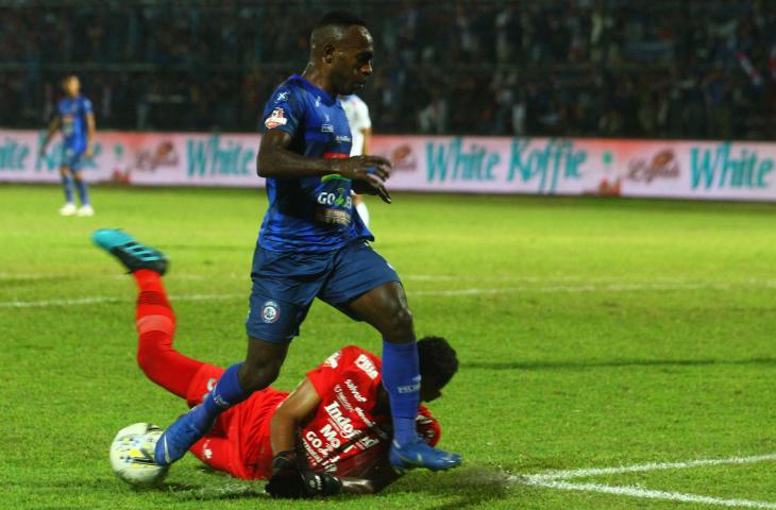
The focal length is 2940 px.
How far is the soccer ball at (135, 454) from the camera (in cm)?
1125.0
